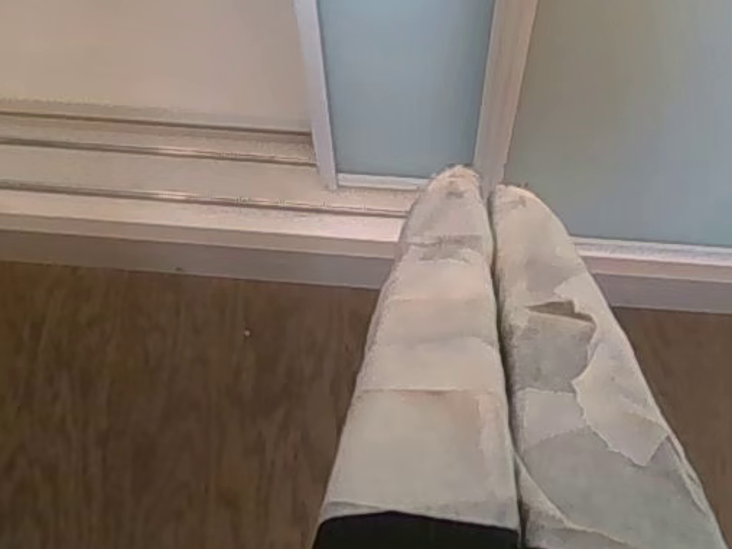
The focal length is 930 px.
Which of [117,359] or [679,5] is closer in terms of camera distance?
[679,5]

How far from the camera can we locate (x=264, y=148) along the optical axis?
0.74m

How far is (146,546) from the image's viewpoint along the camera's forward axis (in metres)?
0.68

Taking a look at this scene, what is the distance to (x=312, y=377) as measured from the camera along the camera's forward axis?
73.1cm

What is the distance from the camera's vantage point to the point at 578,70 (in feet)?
1.66

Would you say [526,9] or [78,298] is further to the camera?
[78,298]

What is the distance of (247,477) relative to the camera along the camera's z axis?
70.1 centimetres

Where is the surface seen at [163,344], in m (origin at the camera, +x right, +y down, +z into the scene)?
(-0.160, 0.055, 0.745)

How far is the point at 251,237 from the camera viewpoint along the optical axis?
2.375 feet

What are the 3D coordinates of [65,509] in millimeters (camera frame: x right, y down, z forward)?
(-221, 173, 696)

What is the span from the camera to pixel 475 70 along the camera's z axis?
1.882 ft

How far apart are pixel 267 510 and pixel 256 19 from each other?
400mm

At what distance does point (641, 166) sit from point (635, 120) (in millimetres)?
50

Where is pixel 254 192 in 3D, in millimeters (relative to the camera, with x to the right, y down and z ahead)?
(-86, -64, 730)

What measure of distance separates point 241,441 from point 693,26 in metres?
0.44

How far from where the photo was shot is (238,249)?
0.74 meters

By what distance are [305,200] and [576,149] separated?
23.3 cm

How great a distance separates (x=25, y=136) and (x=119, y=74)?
0.09 metres

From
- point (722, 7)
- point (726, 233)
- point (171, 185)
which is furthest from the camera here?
point (171, 185)

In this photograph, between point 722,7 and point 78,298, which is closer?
point 722,7

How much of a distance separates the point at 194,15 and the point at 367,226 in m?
0.24

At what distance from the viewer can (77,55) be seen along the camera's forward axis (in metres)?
0.78

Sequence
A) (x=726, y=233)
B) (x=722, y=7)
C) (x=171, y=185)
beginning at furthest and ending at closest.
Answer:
(x=171, y=185) > (x=726, y=233) > (x=722, y=7)
